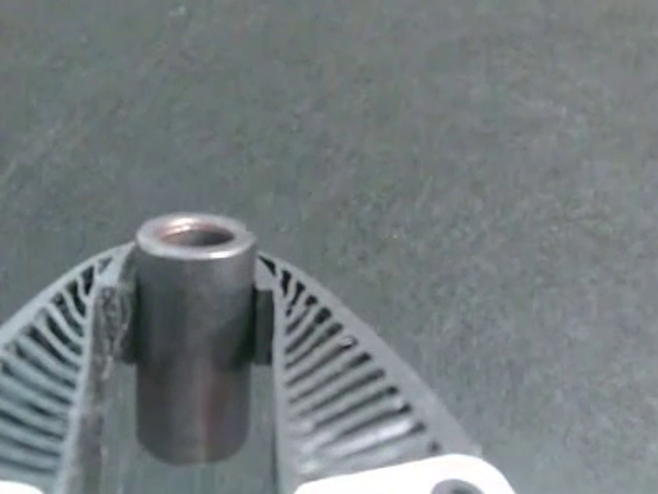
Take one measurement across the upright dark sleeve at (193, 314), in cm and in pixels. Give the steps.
Actual size ≈ 4.2 cm
Edges: (193, 212), (193, 463)
Size in the image = 463 - 212 = 251 px
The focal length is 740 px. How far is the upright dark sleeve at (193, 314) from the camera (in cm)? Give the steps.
Depth = focal length * actual size / size in the image = 740 * 4.2 / 251 = 12.4 cm
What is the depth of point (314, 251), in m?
0.24
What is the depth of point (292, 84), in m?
0.29
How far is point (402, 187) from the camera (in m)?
0.25
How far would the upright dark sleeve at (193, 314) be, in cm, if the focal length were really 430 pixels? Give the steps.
Depth = focal length * actual size / size in the image = 430 * 4.2 / 251 = 7.2 cm
